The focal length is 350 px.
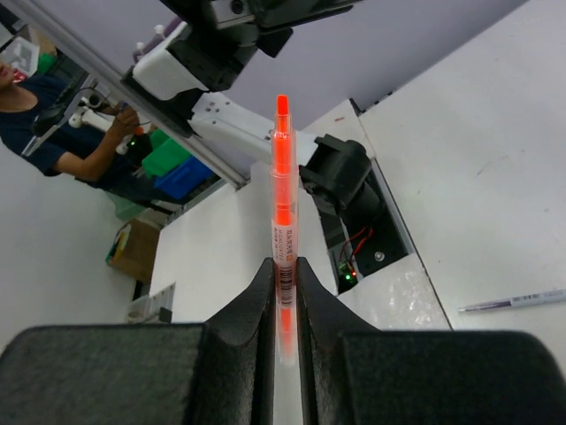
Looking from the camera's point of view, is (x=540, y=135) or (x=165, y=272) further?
(x=165, y=272)

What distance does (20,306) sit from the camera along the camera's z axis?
1.790 metres

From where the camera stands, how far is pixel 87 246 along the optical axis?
2.234 metres

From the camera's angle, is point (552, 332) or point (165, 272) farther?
point (165, 272)

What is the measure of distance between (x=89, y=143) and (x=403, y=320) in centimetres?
149.9

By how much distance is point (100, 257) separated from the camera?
2281 millimetres

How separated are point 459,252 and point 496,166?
129 mm

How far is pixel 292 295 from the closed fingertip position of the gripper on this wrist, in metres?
0.017

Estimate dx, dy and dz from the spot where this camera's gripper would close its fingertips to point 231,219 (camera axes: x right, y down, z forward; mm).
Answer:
(-126, -15, 608)

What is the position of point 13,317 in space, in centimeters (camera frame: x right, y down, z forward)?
(-140.3, 50.4, 174.4)

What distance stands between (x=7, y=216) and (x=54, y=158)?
0.802 meters

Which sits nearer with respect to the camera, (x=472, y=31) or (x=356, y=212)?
(x=356, y=212)

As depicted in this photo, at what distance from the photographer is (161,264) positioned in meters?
0.853

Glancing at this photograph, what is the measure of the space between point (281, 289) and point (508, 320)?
32.4 centimetres

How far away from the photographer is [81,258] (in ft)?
7.120

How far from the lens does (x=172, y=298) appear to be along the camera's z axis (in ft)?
2.453

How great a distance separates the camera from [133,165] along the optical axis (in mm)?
1458

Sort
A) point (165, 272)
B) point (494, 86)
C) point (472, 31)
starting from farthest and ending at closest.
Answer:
point (165, 272)
point (472, 31)
point (494, 86)

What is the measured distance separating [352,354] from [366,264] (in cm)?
46.1

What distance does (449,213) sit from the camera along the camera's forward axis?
453 mm

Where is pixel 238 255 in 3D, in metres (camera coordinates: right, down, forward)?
(-0.101, 0.073, 0.682)

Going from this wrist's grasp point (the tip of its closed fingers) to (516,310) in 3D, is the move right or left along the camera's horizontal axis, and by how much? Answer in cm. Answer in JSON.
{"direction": "right", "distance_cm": 23.4}

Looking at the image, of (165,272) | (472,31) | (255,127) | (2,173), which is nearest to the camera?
(255,127)

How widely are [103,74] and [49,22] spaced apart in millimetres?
99

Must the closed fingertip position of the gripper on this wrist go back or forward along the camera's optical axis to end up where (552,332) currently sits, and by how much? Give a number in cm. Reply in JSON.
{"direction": "forward", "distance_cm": 17.6}

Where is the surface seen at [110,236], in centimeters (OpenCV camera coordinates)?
(-125.4, 13.2, 240.9)

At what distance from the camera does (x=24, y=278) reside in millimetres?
1858
